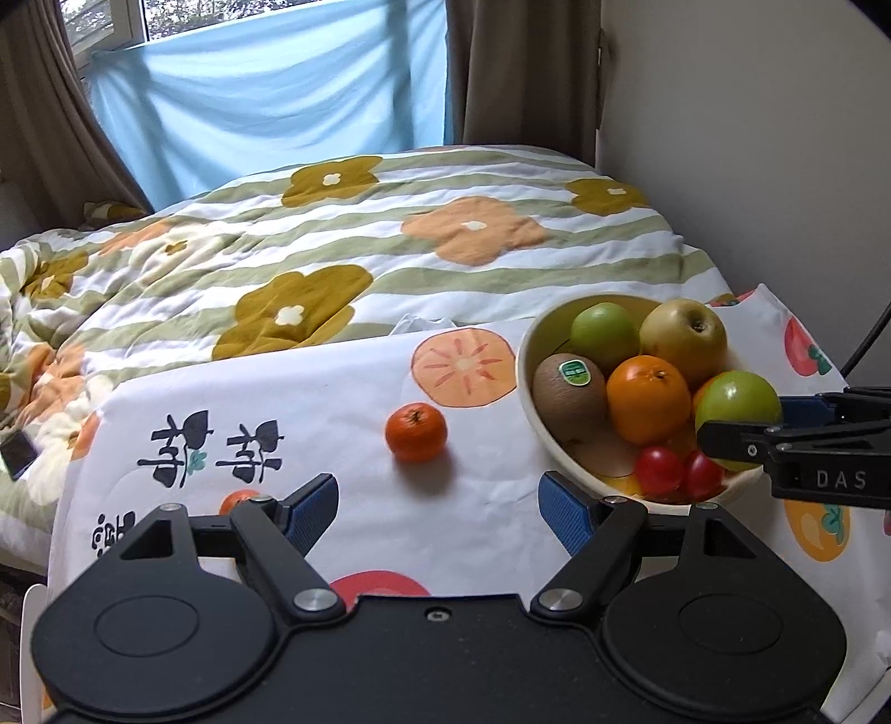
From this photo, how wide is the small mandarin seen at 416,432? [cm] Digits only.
3.9
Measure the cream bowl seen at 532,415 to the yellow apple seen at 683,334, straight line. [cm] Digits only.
12.7
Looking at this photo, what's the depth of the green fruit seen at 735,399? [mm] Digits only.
180
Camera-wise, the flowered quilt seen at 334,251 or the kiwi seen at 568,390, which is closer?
kiwi
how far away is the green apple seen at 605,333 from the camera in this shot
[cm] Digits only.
27.1
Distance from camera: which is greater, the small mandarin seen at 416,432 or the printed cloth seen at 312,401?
printed cloth
